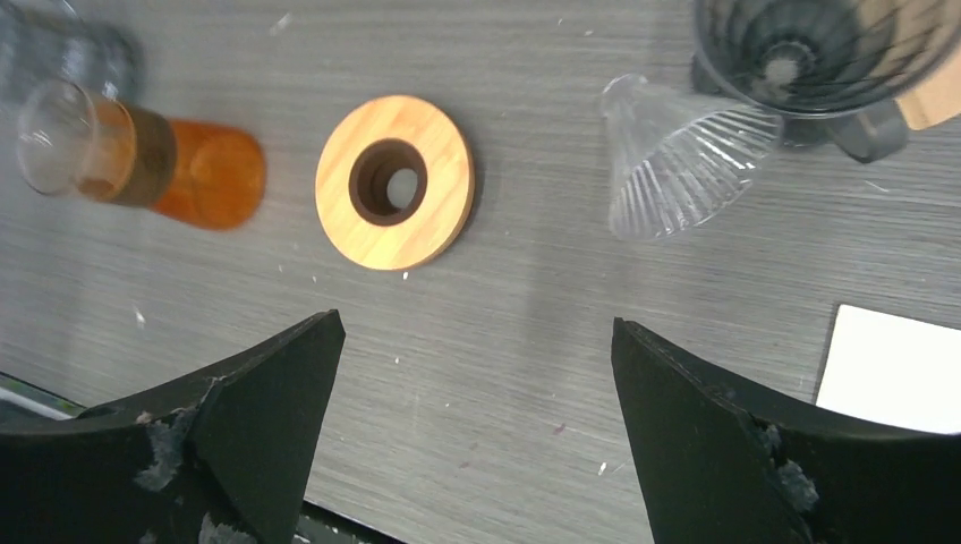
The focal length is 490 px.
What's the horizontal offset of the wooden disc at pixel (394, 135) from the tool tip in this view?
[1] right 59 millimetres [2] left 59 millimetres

[2] left 59 millimetres

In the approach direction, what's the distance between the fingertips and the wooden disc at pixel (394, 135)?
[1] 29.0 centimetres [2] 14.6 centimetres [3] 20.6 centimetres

[3] 20.6 centimetres

